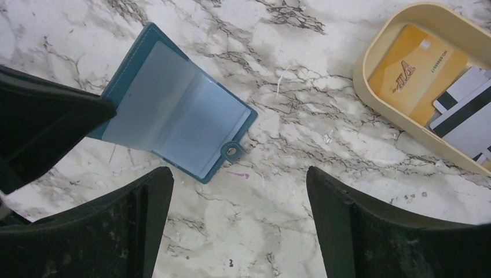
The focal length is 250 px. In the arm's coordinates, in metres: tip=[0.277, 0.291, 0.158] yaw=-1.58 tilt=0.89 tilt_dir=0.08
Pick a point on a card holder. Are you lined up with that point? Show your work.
Card holder: pixel (183, 120)
Where the gripper would land if it went straight down: (255, 158)
Error right in the picture ≈ -0.075 m
Error up in the picture ≈ 0.042 m
Picture right, in the arm's axes = (cos(yaw), sin(yaw)) = (cos(-1.58), sin(-1.58)) = (-0.009, -1.000)
Picture up, in the arm's axes = (-sin(yaw), cos(yaw)) = (1.000, -0.009)
Move = error right × picture right + error up × picture up = -0.075 × (-0.009, -1.000) + 0.042 × (1.000, -0.009) = (0.043, 0.075) m
New position = tip + move = (0.277, 0.291) + (0.043, 0.075) = (0.320, 0.366) m
Length of the move = √(0.043² + 0.075²) = 0.086 m
Lined up (within 0.02 m)? 0.086 ≥ 0.02, so no
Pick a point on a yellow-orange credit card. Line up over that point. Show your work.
Yellow-orange credit card: pixel (421, 66)
Where the gripper would land if it went straight down: (255, 158)
Error right in the picture ≈ 0.174 m
Error up in the picture ≈ 0.097 m
Picture right, in the arm's axes = (cos(yaw), sin(yaw)) = (cos(-1.58), sin(-1.58)) = (-0.009, -1.000)
Picture up, in the arm's axes = (-sin(yaw), cos(yaw)) = (1.000, -0.009)
Move = error right × picture right + error up × picture up = 0.174 × (-0.009, -1.000) + 0.097 × (1.000, -0.009) = (0.095, -0.175) m
New position = tip + move = (0.277, 0.291) + (0.095, -0.175) = (0.372, 0.116) m
Length of the move = √(0.095² + (-0.175)²) = 0.199 m
Already lined up (within 0.02 m)? 0.199 ≥ 0.02, so no
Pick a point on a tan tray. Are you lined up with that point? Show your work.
Tan tray: pixel (430, 15)
Where the gripper would land if it went straight down: (255, 158)
Error right in the picture ≈ 0.172 m
Error up in the picture ≈ 0.139 m
Picture right, in the arm's axes = (cos(yaw), sin(yaw)) = (cos(-1.58), sin(-1.58)) = (-0.009, -1.000)
Picture up, in the arm's axes = (-sin(yaw), cos(yaw)) = (1.000, -0.009)
Move = error right × picture right + error up × picture up = 0.172 × (-0.009, -1.000) + 0.139 × (1.000, -0.009) = (0.137, -0.173) m
New position = tip + move = (0.277, 0.291) + (0.137, -0.173) = (0.414, 0.118) m
Length of the move = √(0.137² + (-0.173)²) = 0.221 m
Lined up (within 0.02 m)? 0.221 ≥ 0.02, so no
